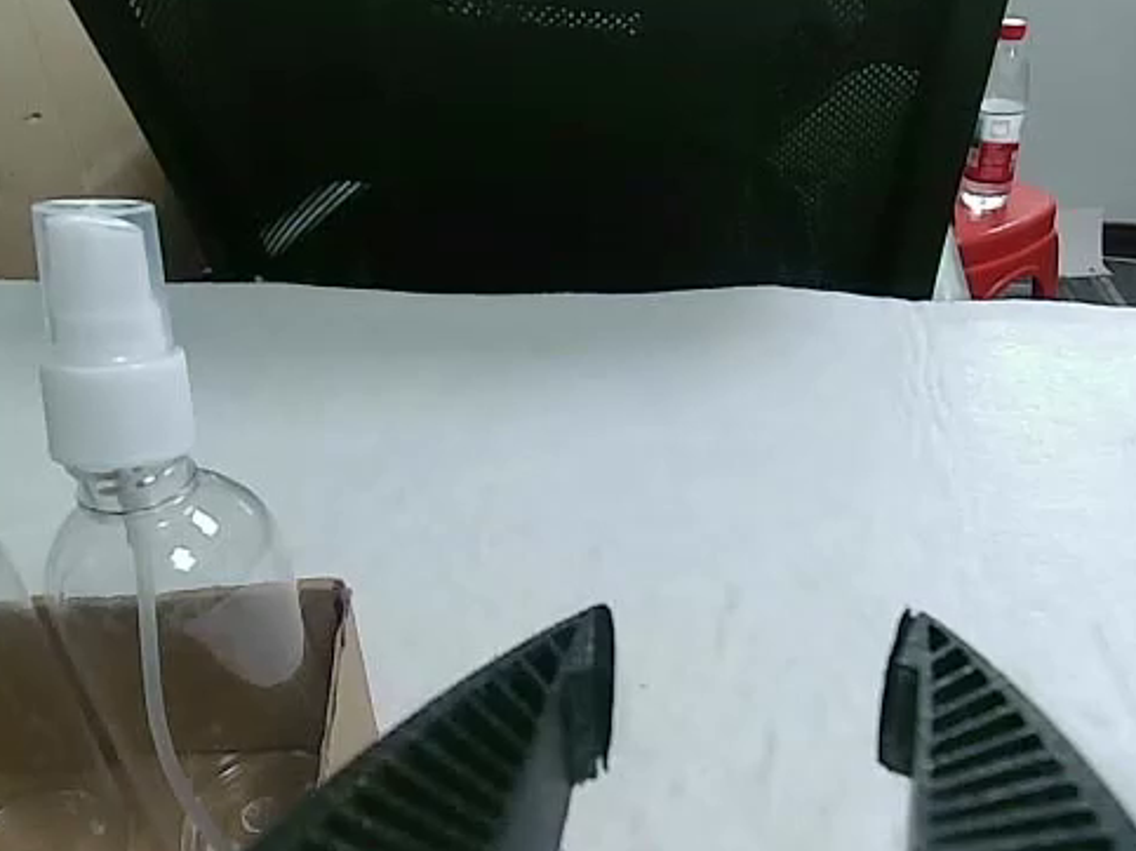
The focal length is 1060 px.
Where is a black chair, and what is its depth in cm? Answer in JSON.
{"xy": [523, 102], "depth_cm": 52.6}
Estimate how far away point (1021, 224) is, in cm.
128.8
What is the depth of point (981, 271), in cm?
130.2
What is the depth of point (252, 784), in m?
0.242
